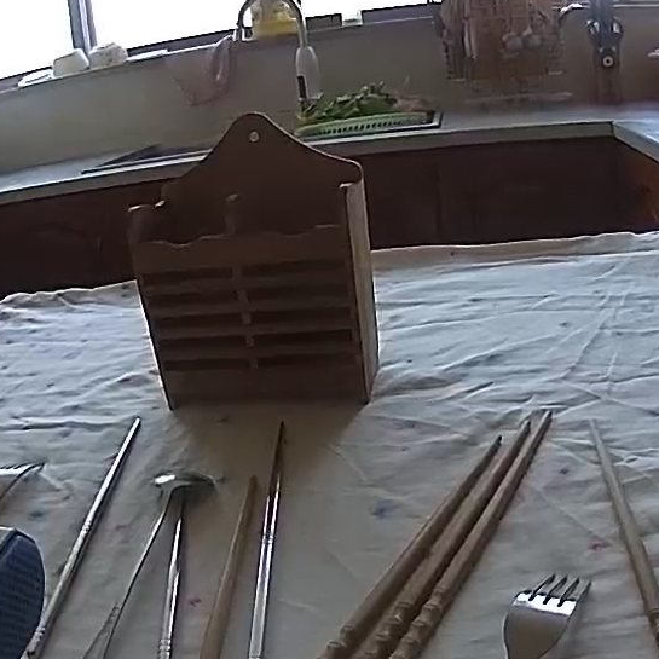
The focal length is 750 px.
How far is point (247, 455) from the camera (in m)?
0.430
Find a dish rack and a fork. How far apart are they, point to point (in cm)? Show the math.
Dish rack: at (250, 255), depth ≈ 45.7 cm
Fork: at (539, 616), depth ≈ 25.5 cm
Gap in the image plane ≈ 19.9 cm
Depth gap = 45.7 − 25.5 = 20.2 cm
Total distance = √(gap in the image plane² + depth gap²) = √(19.9² + 20.2²) = 28.4 cm
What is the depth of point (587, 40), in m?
1.667
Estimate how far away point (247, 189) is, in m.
0.504
